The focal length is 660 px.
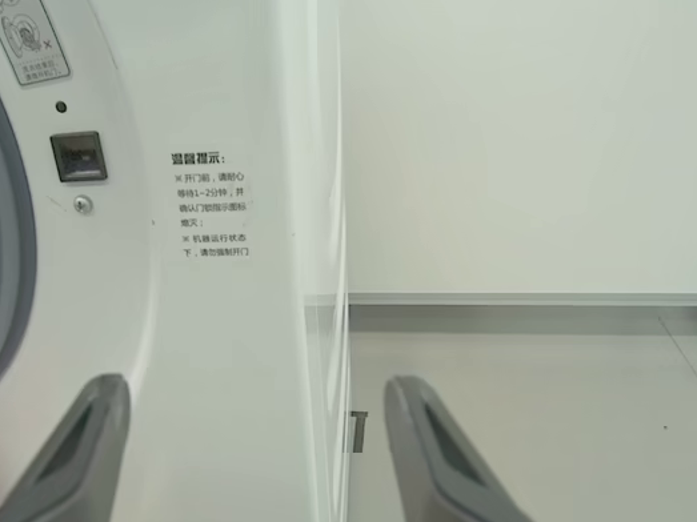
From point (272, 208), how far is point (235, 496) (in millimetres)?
147

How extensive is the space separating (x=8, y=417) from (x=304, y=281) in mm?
175

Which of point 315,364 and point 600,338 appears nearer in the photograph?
point 315,364

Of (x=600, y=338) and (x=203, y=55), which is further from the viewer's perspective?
(x=600, y=338)

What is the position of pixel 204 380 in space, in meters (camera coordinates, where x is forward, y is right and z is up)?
(0.276, -0.063, -0.051)

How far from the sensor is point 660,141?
817mm

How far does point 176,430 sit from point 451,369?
61.2cm

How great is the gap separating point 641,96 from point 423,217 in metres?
0.26

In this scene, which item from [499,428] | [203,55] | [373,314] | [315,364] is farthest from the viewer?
[373,314]

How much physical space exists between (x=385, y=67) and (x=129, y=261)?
1.883ft

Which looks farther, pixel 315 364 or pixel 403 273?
pixel 403 273

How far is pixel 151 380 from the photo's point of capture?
0.28m

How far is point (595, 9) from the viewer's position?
0.77m

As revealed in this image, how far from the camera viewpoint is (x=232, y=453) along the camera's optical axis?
293 mm

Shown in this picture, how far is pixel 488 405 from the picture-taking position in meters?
0.79

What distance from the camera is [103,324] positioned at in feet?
0.92

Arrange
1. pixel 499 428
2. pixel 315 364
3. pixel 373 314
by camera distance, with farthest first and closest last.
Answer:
pixel 373 314, pixel 499 428, pixel 315 364

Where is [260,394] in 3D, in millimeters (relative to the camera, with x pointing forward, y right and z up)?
(280, -39, -58)

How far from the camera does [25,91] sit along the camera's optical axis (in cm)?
24.5

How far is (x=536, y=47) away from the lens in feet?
2.56

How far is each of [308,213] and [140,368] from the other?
0.10 meters

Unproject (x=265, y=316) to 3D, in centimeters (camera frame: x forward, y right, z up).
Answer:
(26.5, -3.4, -2.2)

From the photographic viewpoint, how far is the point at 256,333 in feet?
0.88
